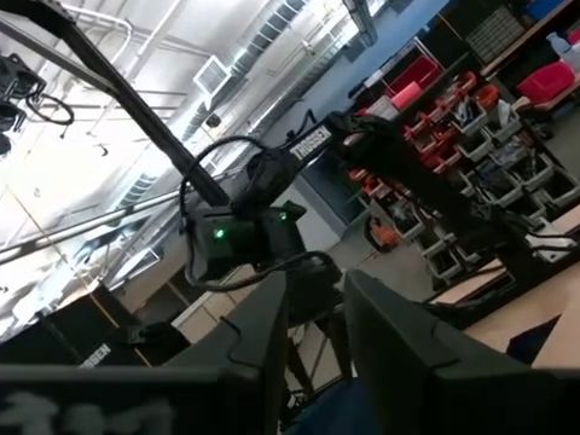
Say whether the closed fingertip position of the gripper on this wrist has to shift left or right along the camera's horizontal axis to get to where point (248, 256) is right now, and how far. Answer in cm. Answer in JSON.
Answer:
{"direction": "left", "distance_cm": 5.1}

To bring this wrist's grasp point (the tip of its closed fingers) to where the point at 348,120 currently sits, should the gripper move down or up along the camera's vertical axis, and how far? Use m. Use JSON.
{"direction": "up", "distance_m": 0.169}

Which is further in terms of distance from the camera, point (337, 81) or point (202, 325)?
point (337, 81)

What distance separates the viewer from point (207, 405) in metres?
0.04

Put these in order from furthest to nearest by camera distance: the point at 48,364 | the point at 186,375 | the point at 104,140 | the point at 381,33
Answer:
1. the point at 381,33
2. the point at 104,140
3. the point at 48,364
4. the point at 186,375

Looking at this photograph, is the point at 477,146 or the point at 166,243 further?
the point at 166,243

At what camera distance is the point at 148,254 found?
4.82m

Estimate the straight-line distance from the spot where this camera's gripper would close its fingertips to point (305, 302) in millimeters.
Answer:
298

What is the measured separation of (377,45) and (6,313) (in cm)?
521.2

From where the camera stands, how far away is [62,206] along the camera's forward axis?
13.104 feet

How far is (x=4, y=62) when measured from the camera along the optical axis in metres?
2.34

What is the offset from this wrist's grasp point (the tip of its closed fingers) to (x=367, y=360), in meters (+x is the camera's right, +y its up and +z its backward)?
(0.010, -0.012, 0.023)

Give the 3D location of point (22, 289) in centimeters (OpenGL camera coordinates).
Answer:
(-307.6, -82.6, -435.2)

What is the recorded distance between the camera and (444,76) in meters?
2.14

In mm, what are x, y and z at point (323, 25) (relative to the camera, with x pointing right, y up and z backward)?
(379, 2213, -4545)

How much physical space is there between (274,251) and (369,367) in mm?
344

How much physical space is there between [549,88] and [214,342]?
2.26m

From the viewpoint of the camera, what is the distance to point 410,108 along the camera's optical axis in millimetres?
2154

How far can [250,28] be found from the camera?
3.97 meters

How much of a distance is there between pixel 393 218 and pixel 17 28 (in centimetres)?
223.8

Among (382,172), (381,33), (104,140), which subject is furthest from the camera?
(381,33)

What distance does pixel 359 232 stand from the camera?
4955 millimetres

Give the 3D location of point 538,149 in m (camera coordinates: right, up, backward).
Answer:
(1.382, 0.380, -2.220)

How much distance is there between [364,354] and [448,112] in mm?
2382

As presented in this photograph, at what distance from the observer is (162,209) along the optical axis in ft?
16.07

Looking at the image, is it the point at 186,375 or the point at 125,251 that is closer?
the point at 186,375

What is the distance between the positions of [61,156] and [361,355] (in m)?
3.98
